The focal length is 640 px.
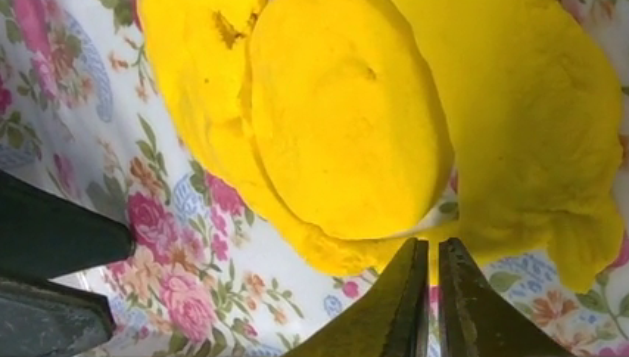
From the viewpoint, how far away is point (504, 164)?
130mm

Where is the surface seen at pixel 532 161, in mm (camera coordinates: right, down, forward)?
(45, -4, 127)

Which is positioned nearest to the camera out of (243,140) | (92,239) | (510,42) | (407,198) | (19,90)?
(510,42)

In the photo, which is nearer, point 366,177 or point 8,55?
point 366,177

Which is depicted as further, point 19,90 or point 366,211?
point 19,90

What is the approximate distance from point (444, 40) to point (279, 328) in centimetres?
12.7

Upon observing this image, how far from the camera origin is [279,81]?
161 millimetres

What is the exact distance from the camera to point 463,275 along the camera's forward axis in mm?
114

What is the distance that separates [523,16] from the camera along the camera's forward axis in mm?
119

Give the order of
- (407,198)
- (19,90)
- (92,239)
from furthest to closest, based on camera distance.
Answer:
1. (19,90)
2. (92,239)
3. (407,198)

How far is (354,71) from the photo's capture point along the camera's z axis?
0.475 ft

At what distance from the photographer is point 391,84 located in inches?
5.45

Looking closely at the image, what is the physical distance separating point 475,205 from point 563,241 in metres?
0.021

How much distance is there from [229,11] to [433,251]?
0.080m

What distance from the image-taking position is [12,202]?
10.14 inches

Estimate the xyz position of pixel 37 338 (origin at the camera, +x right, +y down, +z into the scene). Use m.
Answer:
(-0.079, 0.047, 0.204)

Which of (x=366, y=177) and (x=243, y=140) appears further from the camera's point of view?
(x=243, y=140)

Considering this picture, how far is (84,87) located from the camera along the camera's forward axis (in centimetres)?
24.8

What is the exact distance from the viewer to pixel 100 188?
26.9cm

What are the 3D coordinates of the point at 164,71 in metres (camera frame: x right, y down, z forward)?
(-0.043, -0.032, 0.199)
